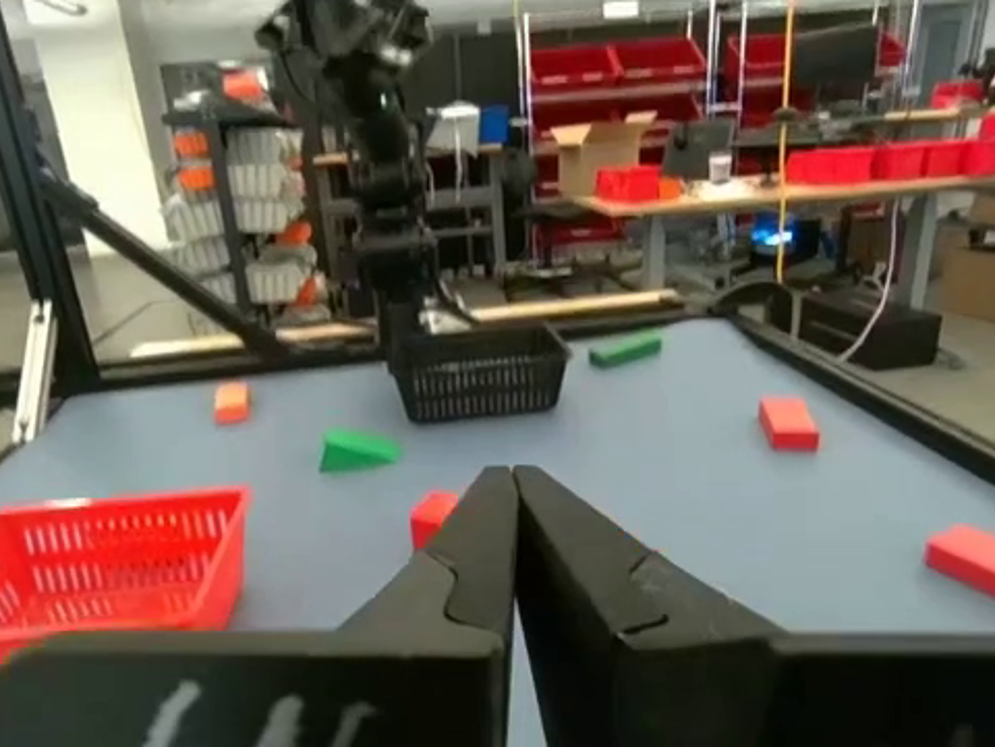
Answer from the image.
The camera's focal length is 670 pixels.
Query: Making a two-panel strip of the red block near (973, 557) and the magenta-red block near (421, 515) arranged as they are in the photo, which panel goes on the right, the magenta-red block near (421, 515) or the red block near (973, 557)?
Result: the red block
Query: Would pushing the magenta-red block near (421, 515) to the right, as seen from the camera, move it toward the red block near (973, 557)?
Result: yes
